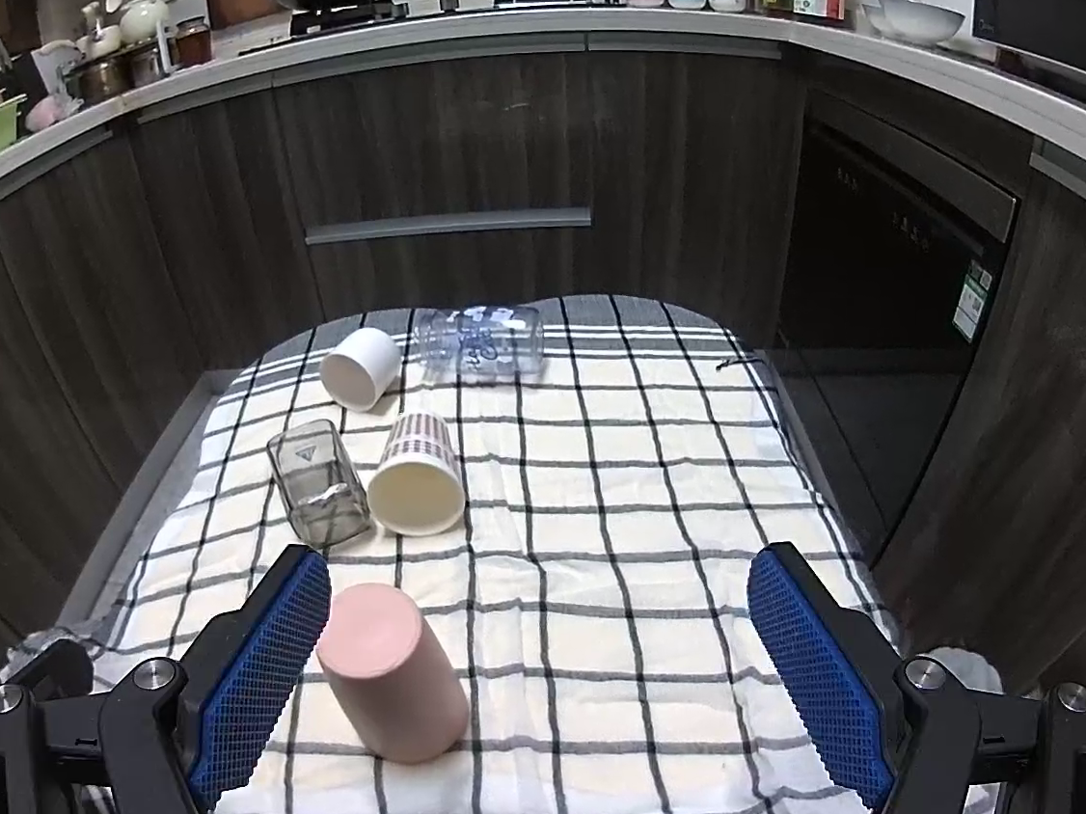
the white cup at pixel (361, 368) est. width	6.3 cm
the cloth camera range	27.6 cm
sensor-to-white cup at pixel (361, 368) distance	55.0 cm
